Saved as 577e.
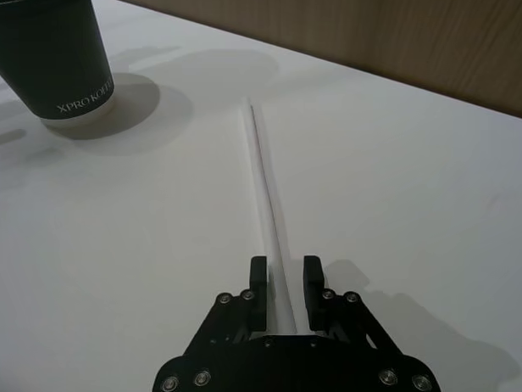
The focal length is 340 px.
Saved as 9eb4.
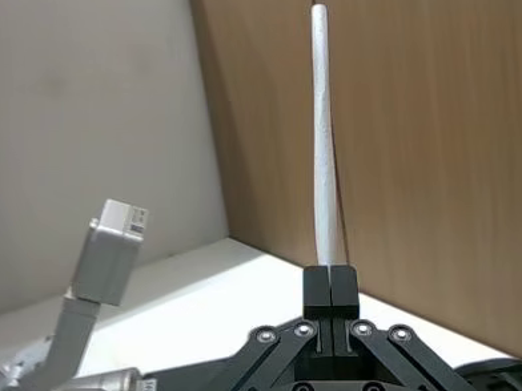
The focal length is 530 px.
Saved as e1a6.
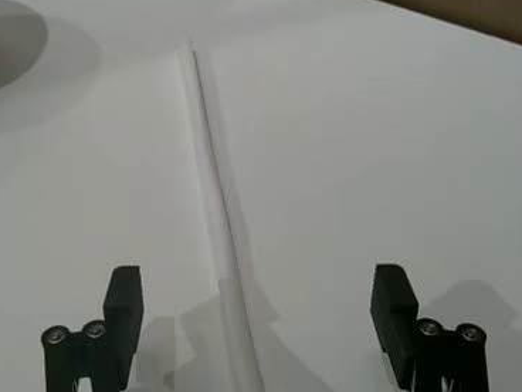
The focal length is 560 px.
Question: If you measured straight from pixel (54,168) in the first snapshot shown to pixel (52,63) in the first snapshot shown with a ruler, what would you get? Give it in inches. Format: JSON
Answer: {"value_in": 2.9}

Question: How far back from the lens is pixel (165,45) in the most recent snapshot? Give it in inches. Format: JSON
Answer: {"value_in": 12.0}

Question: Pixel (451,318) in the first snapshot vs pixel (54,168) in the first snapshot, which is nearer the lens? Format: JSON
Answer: {"value": "pixel (451,318) in the first snapshot"}

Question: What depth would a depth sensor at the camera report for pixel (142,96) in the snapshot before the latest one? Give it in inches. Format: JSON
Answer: {"value_in": 36.2}

